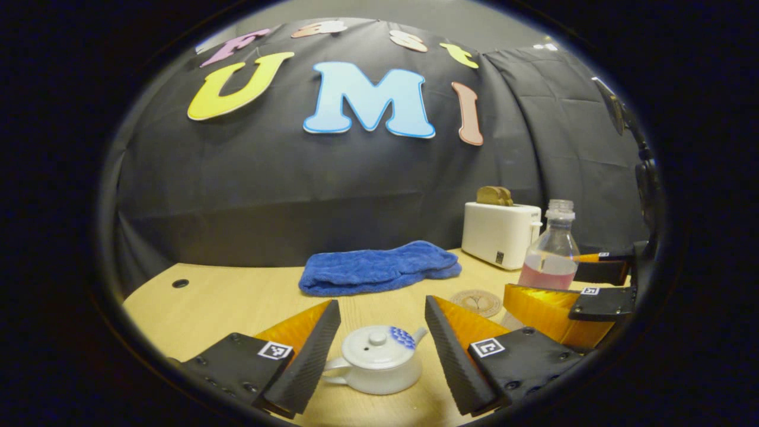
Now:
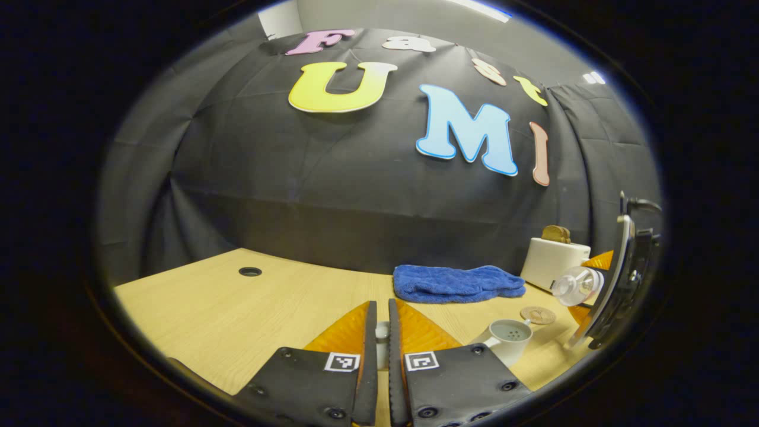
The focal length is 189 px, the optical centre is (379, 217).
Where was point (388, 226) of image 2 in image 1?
[288, 216]
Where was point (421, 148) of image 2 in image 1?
[309, 127]
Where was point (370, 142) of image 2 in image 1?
[258, 133]
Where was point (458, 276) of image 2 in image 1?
[374, 260]
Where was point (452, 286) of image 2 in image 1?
[359, 273]
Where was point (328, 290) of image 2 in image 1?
[237, 293]
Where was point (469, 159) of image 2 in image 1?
[369, 127]
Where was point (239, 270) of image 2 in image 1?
[173, 284]
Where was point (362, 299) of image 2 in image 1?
[267, 298]
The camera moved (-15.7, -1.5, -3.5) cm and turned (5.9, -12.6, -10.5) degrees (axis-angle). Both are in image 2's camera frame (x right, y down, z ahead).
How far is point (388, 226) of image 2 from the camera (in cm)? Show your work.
In image 1: (288, 216)
Lens distortion: too large to triangulate
Estimated depth ≈ 52.1 cm
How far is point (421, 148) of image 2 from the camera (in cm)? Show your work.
In image 1: (309, 127)
Lens distortion: too large to triangulate
Estimated depth ≈ 51.3 cm
